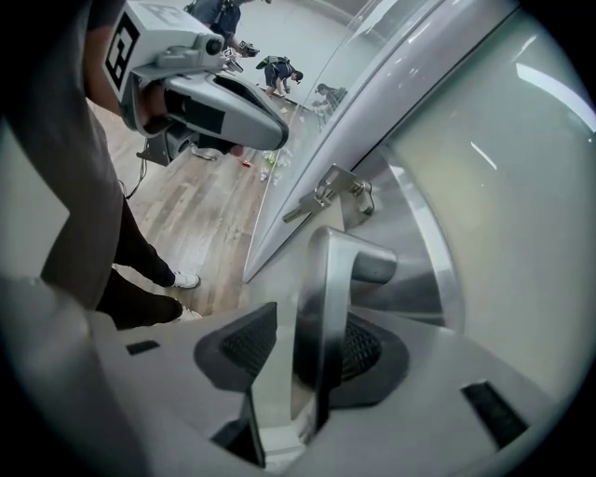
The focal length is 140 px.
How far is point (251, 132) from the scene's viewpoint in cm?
11.3

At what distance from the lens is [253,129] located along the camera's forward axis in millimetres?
110
